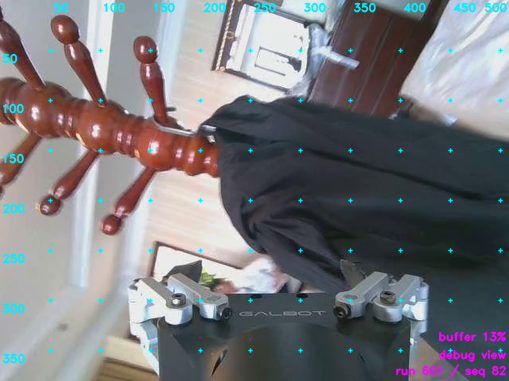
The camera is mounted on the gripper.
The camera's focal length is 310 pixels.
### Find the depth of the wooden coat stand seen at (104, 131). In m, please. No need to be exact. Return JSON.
{"value_m": 0.5}

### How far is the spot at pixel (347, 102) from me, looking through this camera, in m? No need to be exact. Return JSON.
{"value_m": 2.9}

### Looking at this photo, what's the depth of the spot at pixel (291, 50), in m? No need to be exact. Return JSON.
{"value_m": 3.1}

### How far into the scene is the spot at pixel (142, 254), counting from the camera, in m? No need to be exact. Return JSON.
{"value_m": 4.4}

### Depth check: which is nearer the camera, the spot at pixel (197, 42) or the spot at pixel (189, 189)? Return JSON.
{"value": "spot at pixel (197, 42)"}

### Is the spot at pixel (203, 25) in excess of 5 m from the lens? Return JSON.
{"value": false}

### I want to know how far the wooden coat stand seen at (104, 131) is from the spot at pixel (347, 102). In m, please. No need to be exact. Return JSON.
{"value_m": 2.8}

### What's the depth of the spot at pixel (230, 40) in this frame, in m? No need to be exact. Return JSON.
{"value_m": 3.2}

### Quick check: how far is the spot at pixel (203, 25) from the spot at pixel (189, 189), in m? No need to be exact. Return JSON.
{"value_m": 1.9}

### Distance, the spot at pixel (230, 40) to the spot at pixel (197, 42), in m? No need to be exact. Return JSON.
{"value_m": 0.4}

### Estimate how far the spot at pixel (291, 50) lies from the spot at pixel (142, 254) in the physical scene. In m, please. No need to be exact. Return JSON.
{"value_m": 3.3}

